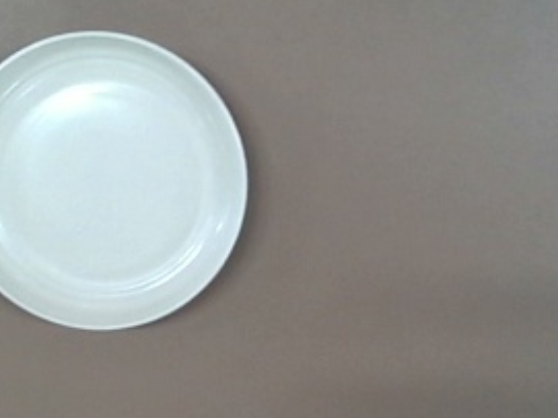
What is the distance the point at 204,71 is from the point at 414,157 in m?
0.155

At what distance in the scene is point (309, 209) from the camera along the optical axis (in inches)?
22.05

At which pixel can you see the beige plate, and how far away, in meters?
(97,180), 0.546 meters

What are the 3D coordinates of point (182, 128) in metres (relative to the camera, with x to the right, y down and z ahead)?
(-0.066, -0.054, 0.543)

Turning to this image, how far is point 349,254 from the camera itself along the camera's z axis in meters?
0.566

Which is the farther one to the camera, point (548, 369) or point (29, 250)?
point (548, 369)

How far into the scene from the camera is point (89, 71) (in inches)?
21.01

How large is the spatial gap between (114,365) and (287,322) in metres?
0.129

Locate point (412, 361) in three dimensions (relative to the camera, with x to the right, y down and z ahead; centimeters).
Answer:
(9.6, 11.0, 57.7)

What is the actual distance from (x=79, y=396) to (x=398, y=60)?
0.327 meters

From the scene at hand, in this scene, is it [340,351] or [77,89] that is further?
[340,351]

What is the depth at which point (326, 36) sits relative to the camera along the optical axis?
0.545 metres

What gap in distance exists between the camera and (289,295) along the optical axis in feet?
1.860

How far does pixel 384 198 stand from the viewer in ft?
1.845

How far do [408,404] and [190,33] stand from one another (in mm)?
305

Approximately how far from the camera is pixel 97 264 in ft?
1.812

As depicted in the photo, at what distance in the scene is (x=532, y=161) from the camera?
0.566 meters

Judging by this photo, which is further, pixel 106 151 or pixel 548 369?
pixel 548 369
